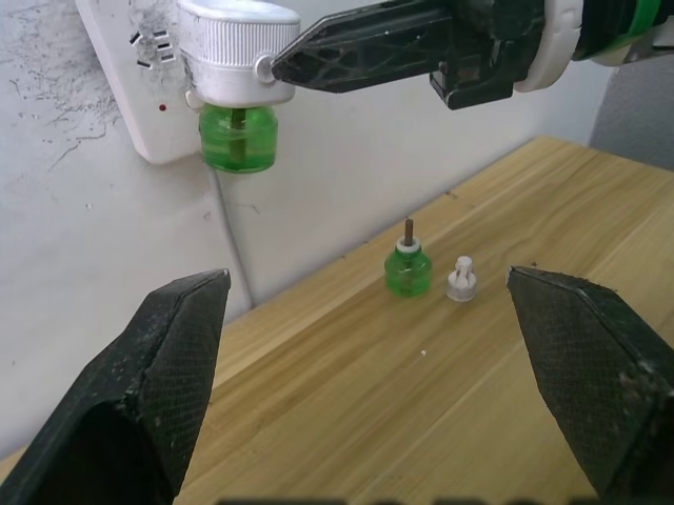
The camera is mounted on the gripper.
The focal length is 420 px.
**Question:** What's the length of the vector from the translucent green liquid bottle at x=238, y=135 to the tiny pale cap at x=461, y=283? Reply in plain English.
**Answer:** Straight-line distance, the translucent green liquid bottle at x=238, y=135 to the tiny pale cap at x=461, y=283: 0.240 meters.

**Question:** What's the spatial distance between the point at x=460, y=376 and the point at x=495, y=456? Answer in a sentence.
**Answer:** The segment joining the point at x=460, y=376 and the point at x=495, y=456 has a length of 0.062 meters.

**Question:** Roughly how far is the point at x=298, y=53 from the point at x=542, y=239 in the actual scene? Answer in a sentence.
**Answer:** Measured point to point, the point at x=298, y=53 and the point at x=542, y=239 are 0.360 meters apart.

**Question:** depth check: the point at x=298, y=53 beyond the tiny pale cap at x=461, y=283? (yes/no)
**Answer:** no

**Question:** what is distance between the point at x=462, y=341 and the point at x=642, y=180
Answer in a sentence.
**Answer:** In the real scene, the point at x=462, y=341 and the point at x=642, y=180 are separated by 0.351 meters, point to point.

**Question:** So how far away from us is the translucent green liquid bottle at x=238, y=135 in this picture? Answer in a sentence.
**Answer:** From the viewpoint of this photo, the translucent green liquid bottle at x=238, y=135 is 0.207 meters away.

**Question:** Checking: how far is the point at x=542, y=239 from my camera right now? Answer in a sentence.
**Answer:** The z-distance from the camera to the point at x=542, y=239 is 0.431 meters.

